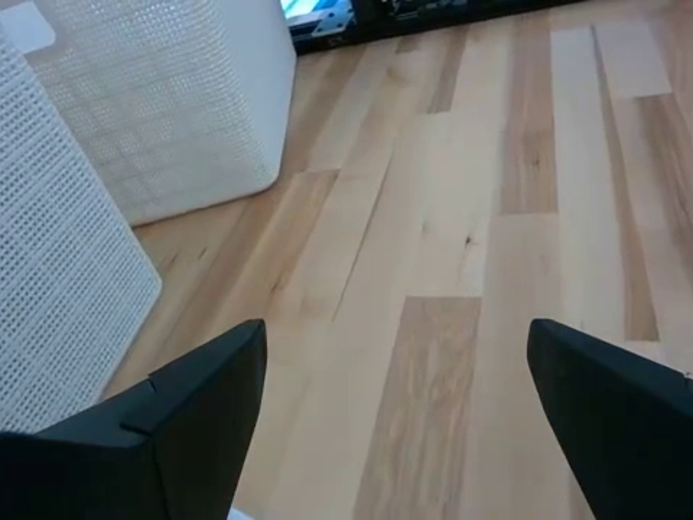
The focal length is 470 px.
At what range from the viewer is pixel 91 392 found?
0.295 meters

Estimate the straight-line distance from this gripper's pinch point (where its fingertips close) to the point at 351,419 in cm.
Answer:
14.6

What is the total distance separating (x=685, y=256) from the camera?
0.252m

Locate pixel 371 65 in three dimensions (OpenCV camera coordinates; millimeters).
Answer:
(31, -235, 567)

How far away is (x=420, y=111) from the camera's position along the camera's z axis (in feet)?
1.482

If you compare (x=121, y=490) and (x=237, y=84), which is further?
(x=237, y=84)

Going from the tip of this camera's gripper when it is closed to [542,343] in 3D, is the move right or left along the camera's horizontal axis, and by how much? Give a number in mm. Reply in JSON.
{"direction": "right", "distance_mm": 30}

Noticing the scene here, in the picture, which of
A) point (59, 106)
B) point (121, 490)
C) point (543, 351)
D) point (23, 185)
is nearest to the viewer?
point (121, 490)

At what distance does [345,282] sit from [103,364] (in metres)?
0.167

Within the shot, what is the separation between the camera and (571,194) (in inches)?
12.29

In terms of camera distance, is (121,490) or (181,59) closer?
(121,490)

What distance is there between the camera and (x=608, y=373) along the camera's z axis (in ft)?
0.249

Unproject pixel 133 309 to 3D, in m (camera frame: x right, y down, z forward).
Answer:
(-0.150, 0.035, 0.331)

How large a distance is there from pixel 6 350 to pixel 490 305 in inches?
10.32

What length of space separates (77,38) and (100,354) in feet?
0.695

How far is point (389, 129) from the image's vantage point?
0.446 m

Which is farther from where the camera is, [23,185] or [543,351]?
[23,185]

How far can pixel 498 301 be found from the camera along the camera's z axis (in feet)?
0.879

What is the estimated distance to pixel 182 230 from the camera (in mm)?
421

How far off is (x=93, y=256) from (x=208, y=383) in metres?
0.259

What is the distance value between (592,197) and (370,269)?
15.4 centimetres

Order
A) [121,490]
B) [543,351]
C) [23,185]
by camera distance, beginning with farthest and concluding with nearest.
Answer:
[23,185] > [543,351] > [121,490]

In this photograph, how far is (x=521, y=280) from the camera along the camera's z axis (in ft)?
0.896

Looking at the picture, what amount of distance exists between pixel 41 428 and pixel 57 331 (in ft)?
0.177

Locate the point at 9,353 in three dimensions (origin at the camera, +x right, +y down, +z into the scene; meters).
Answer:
(-0.177, 0.049, 0.245)

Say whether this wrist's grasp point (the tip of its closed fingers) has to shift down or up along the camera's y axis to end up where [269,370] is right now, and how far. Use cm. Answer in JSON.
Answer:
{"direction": "down", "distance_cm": 4.6}

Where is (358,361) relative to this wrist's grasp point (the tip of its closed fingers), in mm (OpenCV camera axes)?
(-4, 38, 157)
